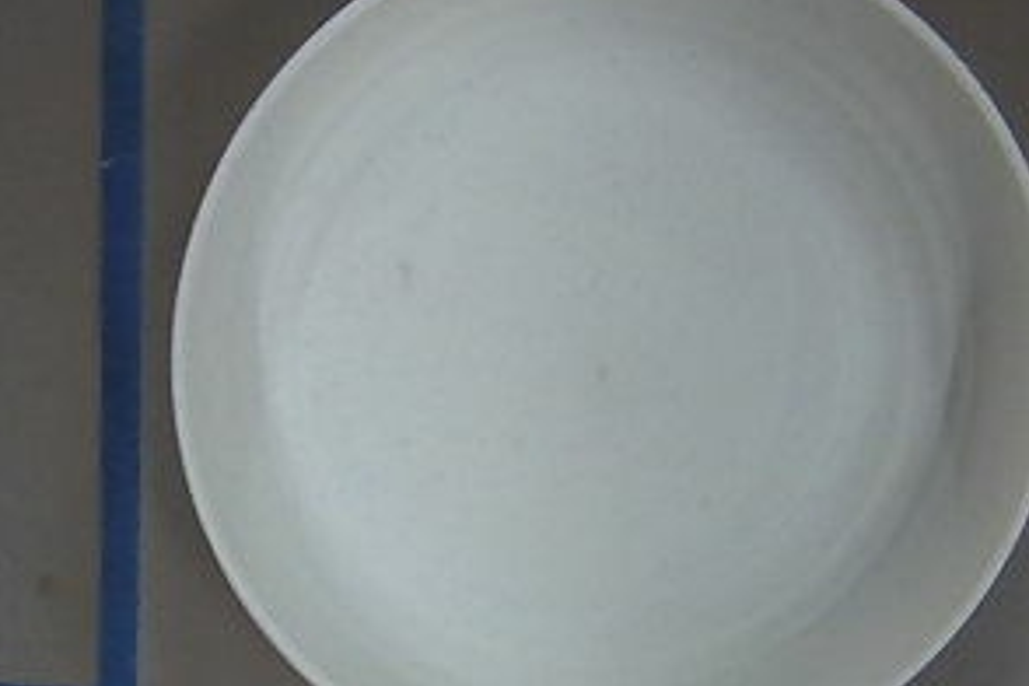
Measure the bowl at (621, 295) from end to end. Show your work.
Real span ~ 19.7 cm
Edge pixels: (299, 670), (932, 36)
Span in the image = sqrt((932 - 299)**2 + (670 - 36)**2) = 896 px
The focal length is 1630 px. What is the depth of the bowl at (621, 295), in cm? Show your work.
Depth = focal length * real span / span in the image = 1630 * 19.7 / 896 = 35.8 cm
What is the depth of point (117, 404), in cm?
39.6
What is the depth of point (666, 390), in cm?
38.7
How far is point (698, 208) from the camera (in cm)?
37.7
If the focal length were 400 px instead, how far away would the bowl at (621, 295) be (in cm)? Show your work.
Depth = focal length * real span / span in the image = 400 * 19.7 / 896 = 8.8 cm
